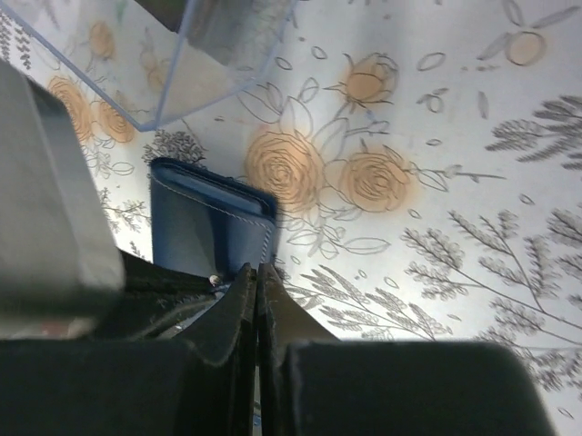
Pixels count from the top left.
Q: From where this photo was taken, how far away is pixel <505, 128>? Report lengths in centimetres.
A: 13.2 centimetres
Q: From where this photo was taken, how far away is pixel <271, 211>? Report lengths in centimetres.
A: 19.2 centimetres
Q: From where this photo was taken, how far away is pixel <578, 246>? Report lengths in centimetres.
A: 13.9 centimetres
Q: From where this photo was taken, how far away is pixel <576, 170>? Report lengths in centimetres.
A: 12.9 centimetres
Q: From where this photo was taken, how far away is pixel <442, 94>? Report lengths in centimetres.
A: 13.6 centimetres
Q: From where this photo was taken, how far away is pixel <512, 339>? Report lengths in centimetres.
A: 16.6 centimetres
